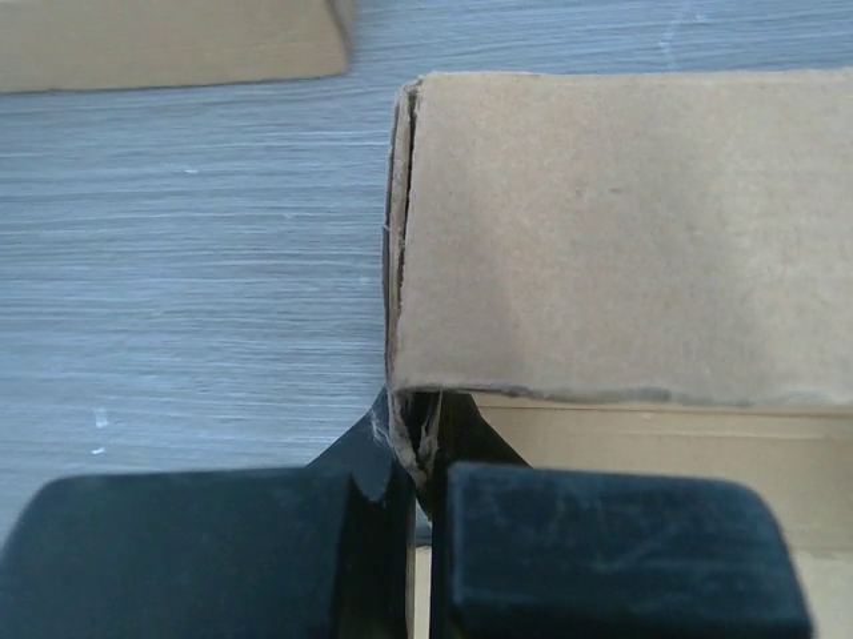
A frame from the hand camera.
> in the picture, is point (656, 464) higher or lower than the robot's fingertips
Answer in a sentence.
In the picture, point (656, 464) appears lower than the robot's fingertips.
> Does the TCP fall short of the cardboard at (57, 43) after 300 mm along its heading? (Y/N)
N.
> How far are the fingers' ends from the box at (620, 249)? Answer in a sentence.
Measured from the fingertips, the box at (620, 249) is 81 mm away.
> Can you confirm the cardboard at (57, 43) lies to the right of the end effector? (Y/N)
N.
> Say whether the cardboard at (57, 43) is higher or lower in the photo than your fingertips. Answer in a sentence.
In the photo, the cardboard at (57, 43) appears higher than the fingertips.
